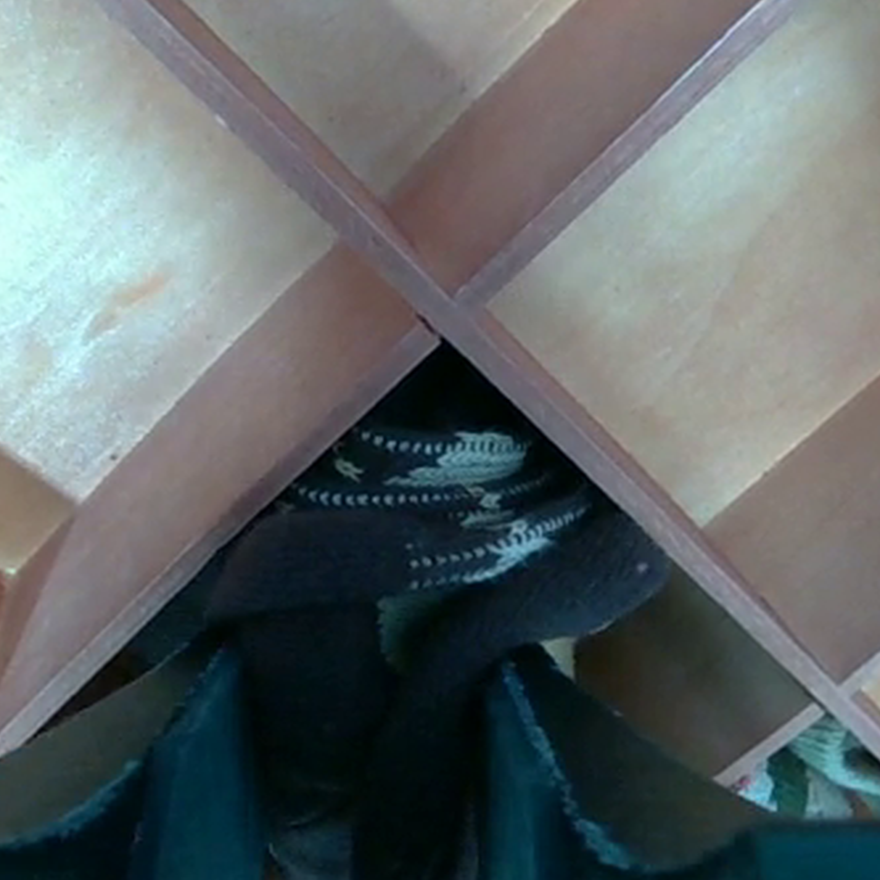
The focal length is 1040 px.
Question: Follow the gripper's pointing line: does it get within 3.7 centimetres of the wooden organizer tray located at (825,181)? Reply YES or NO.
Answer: NO

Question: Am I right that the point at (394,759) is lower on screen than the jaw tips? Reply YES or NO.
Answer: YES.

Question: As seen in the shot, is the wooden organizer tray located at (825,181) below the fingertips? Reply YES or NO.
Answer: NO.

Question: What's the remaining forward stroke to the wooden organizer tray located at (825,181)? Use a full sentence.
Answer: Moving straight along its axis, the tool tip reaches the level of the wooden organizer tray located at (825,181) after 2.3 inches.

